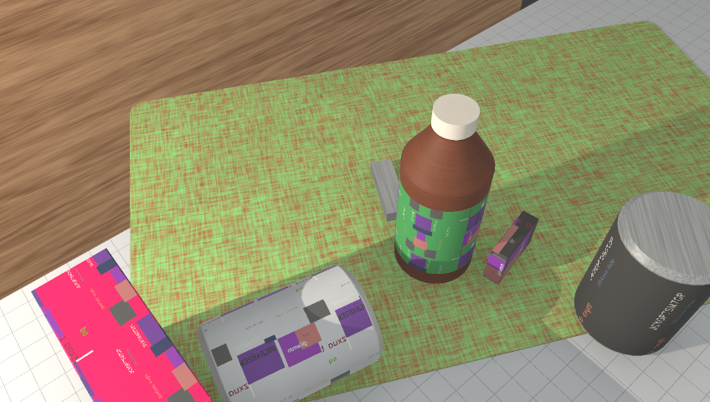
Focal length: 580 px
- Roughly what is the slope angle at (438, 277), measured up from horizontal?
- 90 deg
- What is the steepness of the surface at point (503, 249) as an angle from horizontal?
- 0 deg
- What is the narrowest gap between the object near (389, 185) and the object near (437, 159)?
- 0.7 centimeters
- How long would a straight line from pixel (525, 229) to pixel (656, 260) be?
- 12.0 centimeters
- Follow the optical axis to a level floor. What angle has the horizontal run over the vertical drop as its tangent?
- 39 deg
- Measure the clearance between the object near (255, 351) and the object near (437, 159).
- 5.7 centimeters
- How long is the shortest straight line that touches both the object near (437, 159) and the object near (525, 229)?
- 1.4 centimeters
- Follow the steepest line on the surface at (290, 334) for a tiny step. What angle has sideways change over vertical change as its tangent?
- 71 deg
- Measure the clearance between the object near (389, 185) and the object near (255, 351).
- 9.0 centimeters
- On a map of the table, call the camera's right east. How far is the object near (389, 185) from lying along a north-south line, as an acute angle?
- 11 deg
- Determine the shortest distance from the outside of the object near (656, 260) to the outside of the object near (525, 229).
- 5.1 centimeters
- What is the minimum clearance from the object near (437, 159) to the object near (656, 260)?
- 8.5 centimeters
